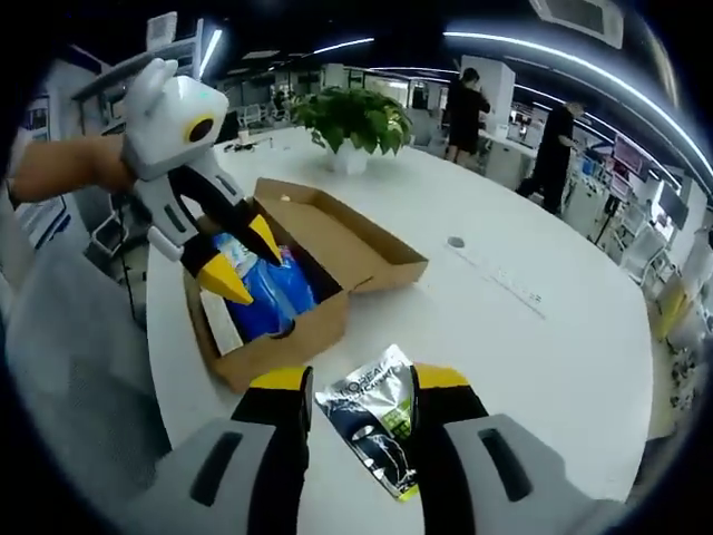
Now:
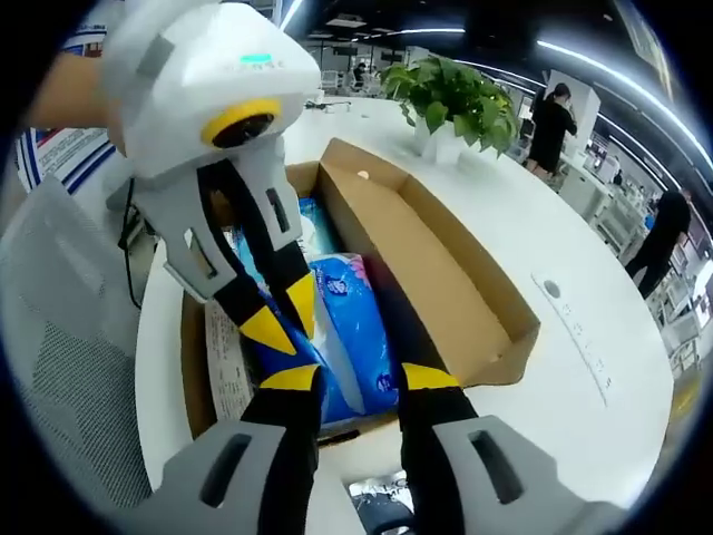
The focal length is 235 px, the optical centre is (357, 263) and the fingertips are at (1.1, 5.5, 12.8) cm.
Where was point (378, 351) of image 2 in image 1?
[308, 296]
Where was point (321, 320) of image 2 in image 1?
[268, 281]
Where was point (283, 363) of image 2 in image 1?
[248, 313]
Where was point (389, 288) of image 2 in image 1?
[305, 259]
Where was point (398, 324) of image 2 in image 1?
[316, 280]
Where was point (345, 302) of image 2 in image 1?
[282, 272]
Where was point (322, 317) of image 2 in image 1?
[268, 280]
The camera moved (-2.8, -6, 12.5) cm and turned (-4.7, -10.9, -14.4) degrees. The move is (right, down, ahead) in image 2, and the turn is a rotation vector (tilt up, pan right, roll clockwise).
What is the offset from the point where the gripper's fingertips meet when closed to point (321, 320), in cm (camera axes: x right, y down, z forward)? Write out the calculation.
Same point in image 1: (268, 281)
Lens distortion: small
Corrected for the turn = (268, 281) rotated by (4.7, 10.9, 14.4) degrees = (317, 245)
Disparity in y = 245 - 320 = -75 px
Pixels from centre = 245 - 263 = -18 px
Depth = (focal length · move down - pixels from centre · move ahead) / disparity = (235 · (-6) - (-18) · 12.5) / (-75) = (-1410 - (-225)) / (-75) = -1185 / (-75) = 15.8 cm
Right of the camera = (x - centre x) · depth / focal length = (321 - 357) · 15.8 / 235 = -2.4 cm
Down from the camera = (y - centre y) · depth / focal length = (320 - 263) · 15.8 / 235 = 3.8 cm
From the fingertips = (right, down, depth) - fingertips = (-2.4, 3.8, 15.8) - (1.1, 5.5, 12.8) = (-3.5, -1.7, 3.0) cm
Is that point where the fingertips would close? no
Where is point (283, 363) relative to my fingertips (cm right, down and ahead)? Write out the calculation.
Same point in image 1: (248, 313)
Lens distortion: too large to triangulate
Estimated depth ≈ 13.9 cm
Right of the camera ≈ -4.8 cm
Down from the camera ≈ 6.6 cm
From the fingertips = (right, down, depth) - fingertips = (-4.8, 6.6, 13.9) - (1.1, 5.5, 12.8) = (-5.9, 1.1, 1.1) cm
Is that point where the fingertips would close? no
